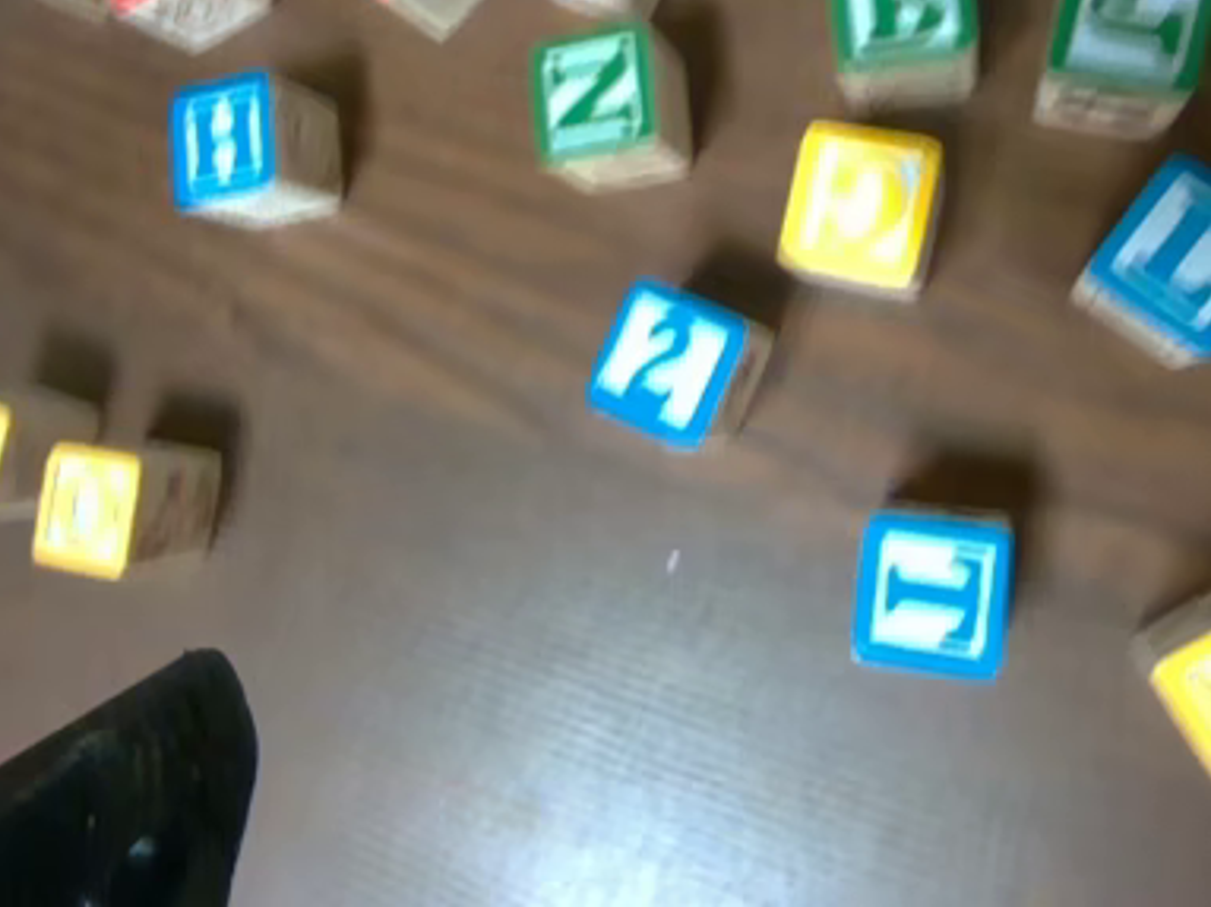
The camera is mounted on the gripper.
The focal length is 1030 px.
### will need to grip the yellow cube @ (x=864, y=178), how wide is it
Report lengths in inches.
1.2 inches

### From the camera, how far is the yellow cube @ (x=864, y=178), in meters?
0.221 meters

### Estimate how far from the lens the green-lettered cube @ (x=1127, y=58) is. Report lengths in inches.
8.3 inches

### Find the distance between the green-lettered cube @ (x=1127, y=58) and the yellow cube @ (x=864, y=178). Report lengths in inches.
2.3 inches

